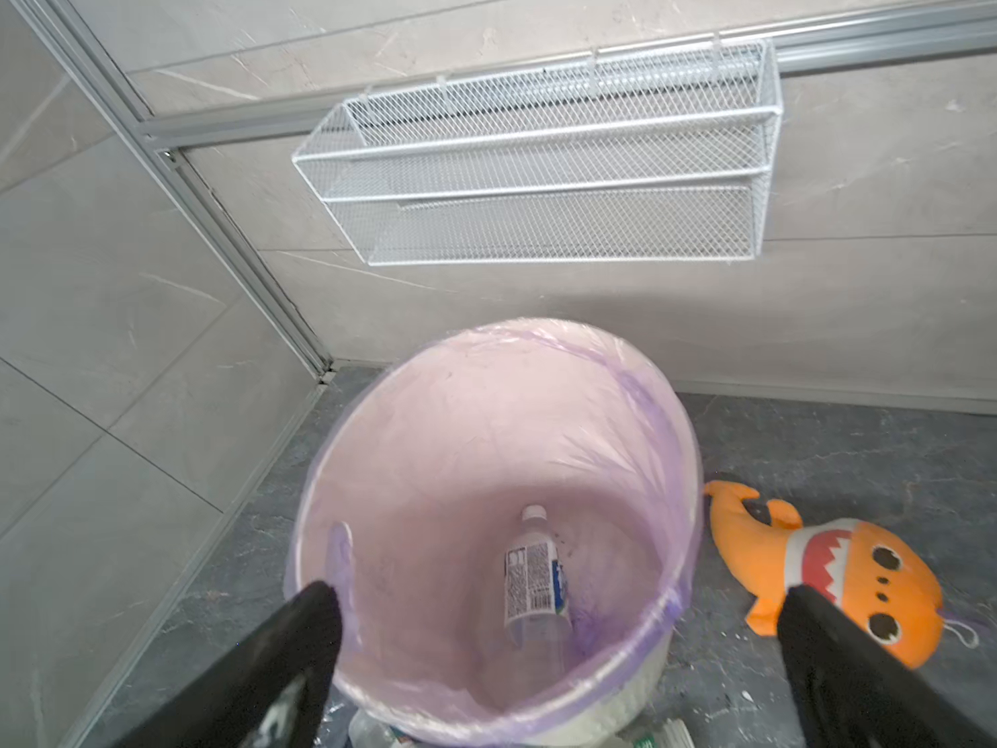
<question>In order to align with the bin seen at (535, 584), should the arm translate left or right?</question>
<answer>Left, no doubt.</answer>
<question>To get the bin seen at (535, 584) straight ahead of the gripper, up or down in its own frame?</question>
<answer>Shift down.</answer>
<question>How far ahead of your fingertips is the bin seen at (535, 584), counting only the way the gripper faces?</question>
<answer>It's 10 in.</answer>
